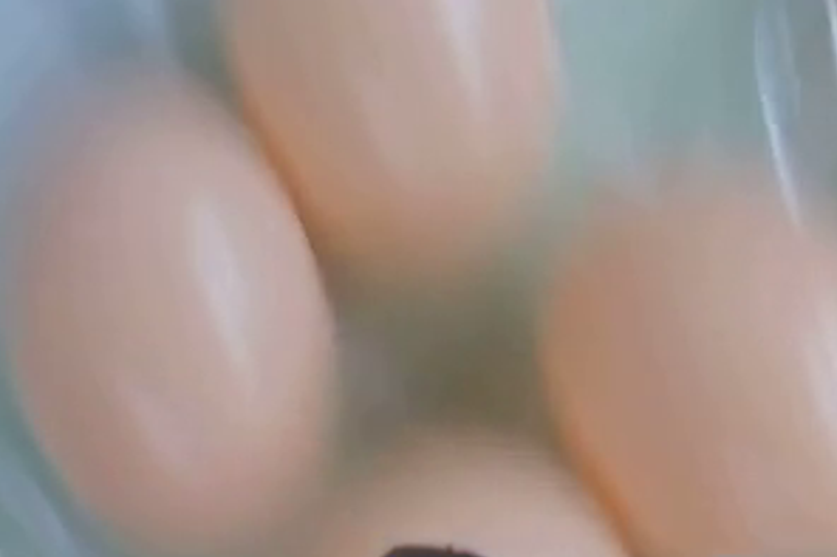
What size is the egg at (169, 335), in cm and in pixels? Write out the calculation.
True size: about 6.4 cm
Opposite edges: (81, 122), (257, 545)
Apparent size = sqrt((257 - 81)^2 + (545 - 122)^2) = 458 px
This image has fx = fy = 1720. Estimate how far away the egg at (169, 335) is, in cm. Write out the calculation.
Distance from the camera = focal length * true size / apparent size = 1720 * 6.4 / 458 = 24.0 cm
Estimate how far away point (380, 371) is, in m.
0.259
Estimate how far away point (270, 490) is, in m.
0.230
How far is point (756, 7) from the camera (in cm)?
27.1
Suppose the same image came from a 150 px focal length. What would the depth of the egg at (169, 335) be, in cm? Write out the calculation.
Distance from the camera = focal length * true size / apparent size = 150 * 6.4 / 458 = 2.1 cm
